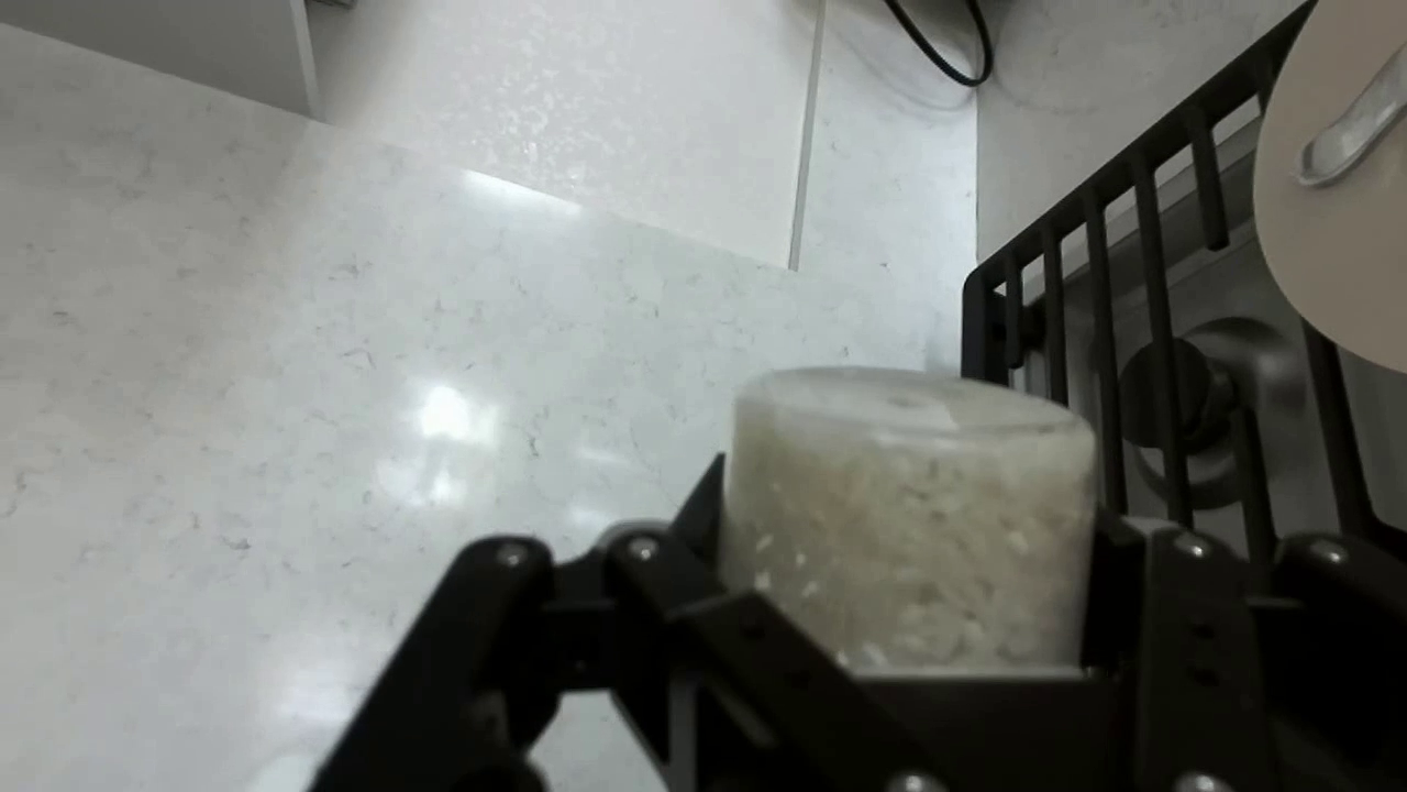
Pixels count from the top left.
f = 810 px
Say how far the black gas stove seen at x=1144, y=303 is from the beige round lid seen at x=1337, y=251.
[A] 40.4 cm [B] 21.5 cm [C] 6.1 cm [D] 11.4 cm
[D] 11.4 cm
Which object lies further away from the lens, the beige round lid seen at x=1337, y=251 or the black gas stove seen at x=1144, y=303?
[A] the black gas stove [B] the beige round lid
[A] the black gas stove
